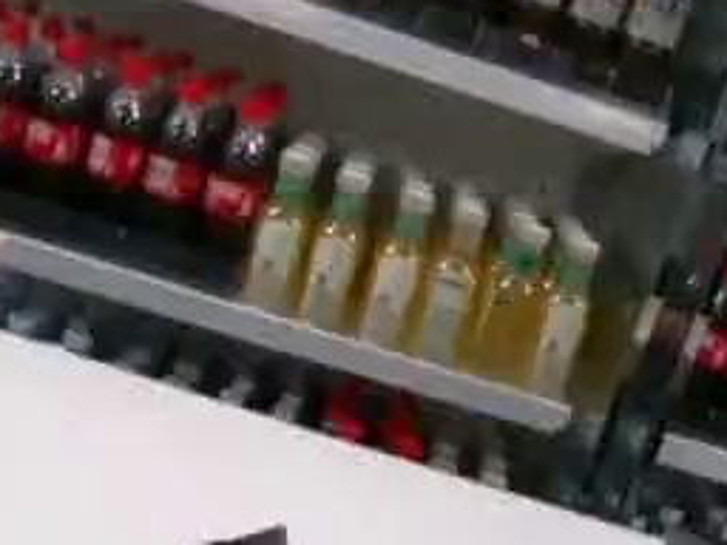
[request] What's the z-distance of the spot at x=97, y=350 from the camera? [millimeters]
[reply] 1240
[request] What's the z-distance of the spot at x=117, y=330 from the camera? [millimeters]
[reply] 1314
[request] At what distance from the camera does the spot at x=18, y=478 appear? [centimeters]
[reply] 47
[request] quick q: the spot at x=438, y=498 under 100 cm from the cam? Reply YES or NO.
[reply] YES
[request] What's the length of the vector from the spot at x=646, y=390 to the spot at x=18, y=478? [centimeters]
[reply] 74
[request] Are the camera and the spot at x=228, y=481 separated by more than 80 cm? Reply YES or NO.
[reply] NO
